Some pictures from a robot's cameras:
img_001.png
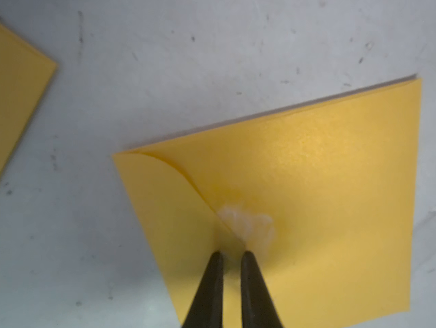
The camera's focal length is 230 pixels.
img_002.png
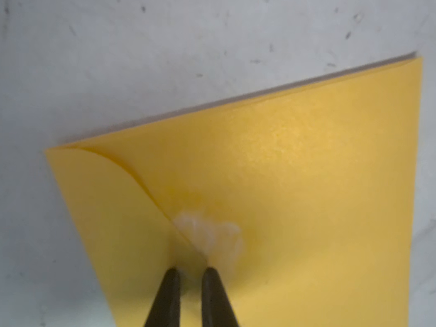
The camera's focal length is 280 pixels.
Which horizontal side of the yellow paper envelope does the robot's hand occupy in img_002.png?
Left.
